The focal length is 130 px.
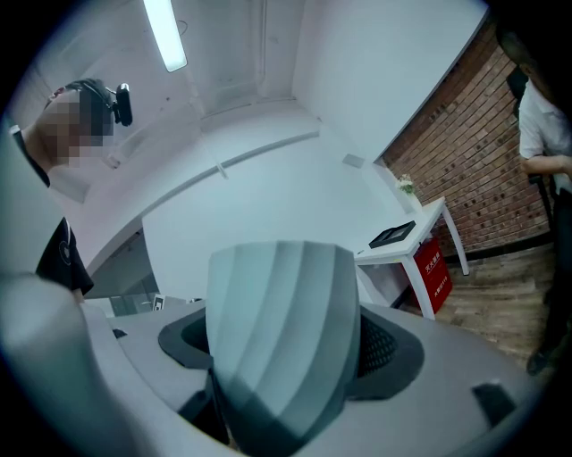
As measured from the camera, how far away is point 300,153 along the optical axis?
1326mm

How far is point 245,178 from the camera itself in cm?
120.0

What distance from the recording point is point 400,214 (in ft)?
3.717

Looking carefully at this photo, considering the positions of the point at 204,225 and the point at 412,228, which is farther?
the point at 204,225

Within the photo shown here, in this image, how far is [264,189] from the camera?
118.6 cm

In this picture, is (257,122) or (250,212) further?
(257,122)

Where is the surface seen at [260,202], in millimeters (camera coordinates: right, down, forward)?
(-227, -246, 1153)

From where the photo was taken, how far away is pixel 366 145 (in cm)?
114.2

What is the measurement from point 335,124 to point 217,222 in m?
1.682

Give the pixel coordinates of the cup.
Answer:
[281,336]

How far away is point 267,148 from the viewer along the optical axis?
1.299 m

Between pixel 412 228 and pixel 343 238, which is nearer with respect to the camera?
pixel 412 228

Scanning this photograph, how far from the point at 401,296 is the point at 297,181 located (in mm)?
1566

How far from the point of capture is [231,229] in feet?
3.515

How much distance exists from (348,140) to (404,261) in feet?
4.463

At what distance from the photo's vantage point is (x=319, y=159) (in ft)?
4.351

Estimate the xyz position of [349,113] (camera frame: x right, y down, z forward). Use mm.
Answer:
(653, -1219, 1072)

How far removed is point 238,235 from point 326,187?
0.921 metres
